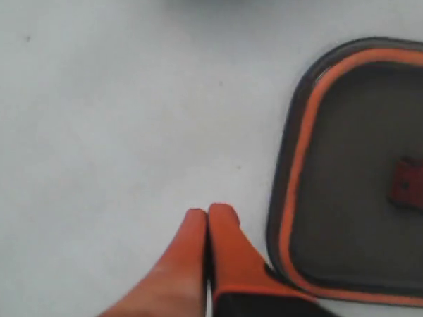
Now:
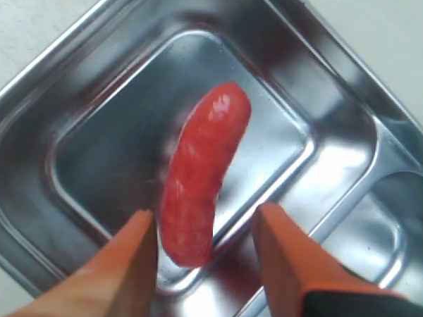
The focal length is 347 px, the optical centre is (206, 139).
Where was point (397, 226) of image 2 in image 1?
out of view
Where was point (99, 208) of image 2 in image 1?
out of view
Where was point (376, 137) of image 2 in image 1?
out of view
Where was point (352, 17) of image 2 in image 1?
out of view
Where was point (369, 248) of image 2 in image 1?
out of view
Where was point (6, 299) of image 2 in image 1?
out of view
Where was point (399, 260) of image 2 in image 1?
out of view
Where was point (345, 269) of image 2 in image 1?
on the gripper
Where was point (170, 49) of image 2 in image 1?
out of view
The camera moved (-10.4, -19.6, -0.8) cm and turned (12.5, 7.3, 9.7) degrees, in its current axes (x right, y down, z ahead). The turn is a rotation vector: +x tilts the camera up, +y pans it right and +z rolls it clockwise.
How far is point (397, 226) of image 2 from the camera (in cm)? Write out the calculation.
In image 1: out of view, so can't triangulate
Depth by eye ≈ 20.7 cm
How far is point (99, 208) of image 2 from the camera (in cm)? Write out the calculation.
In image 1: out of view, so can't triangulate
Depth by eye ≈ 18.0 cm
